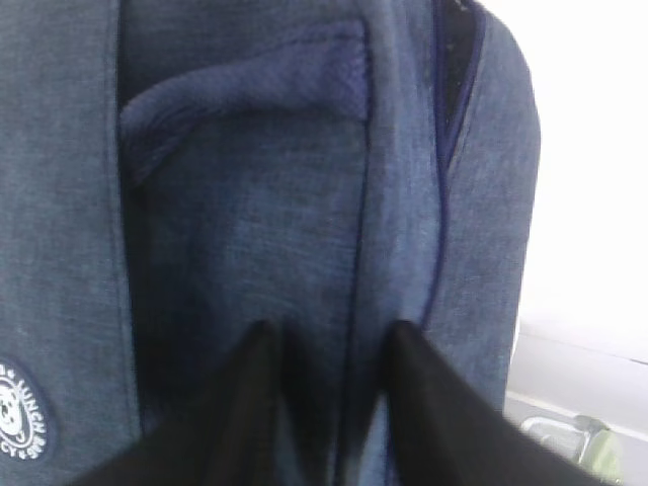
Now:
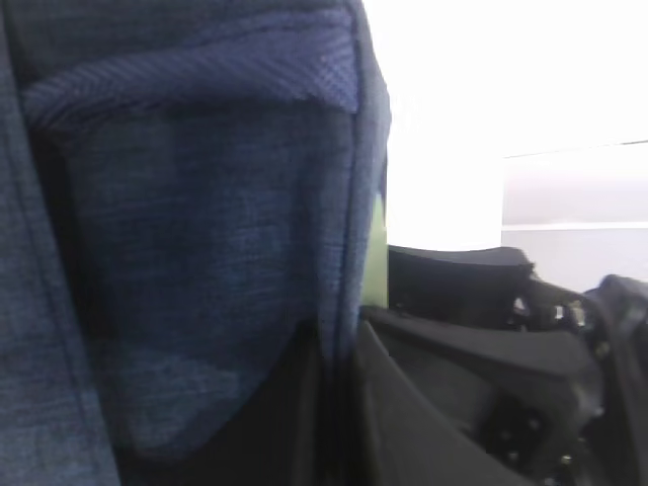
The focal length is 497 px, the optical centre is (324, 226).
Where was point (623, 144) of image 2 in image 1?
[630, 362]
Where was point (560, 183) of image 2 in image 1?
[559, 372]
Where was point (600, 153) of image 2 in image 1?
[606, 362]
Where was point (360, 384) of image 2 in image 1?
on the gripper
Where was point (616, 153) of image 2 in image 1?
[620, 367]
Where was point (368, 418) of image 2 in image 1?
on the gripper
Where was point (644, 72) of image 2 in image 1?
out of view
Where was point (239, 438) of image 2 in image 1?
on the gripper
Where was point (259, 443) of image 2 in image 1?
on the gripper
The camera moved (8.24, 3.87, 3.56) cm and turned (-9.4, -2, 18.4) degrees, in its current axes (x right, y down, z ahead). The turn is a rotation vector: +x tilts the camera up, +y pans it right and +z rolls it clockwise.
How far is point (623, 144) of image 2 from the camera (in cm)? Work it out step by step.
In image 1: (630, 362)
Lens distortion: small
With the camera's turn undone = (630, 362) rotated by (9.4, 2, -18.4) degrees = (664, 175)
Parallax in x = 664 - 623 = 41 px
Pixels from centre = 664 - 324 = 340 px
Depth = (focal length * move right - pixels from centre * move ahead) / parallax = (497 * 8.24 - 340 * 3.56) / 41 = (4095.28 - 1210.4) / 41 = 2884.88 / 41 = 70.4 cm
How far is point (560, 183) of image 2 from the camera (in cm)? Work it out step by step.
In image 1: (559, 372)
Lens distortion: small
With the camera's turn undone = (559, 372) rotated by (9.4, 2, -18.4) degrees = (596, 207)
Parallax in x = 596 - 560 = 36 px
Pixels from centre = 596 - 324 = 272 px
Depth = (focal length * move right - pixels from centre * move ahead) / parallax = (497 * 8.24 - 272 * 3.56) / 36 = (4095.28 - 968.32) / 36 = 3126.96 / 36 = 86.9 cm
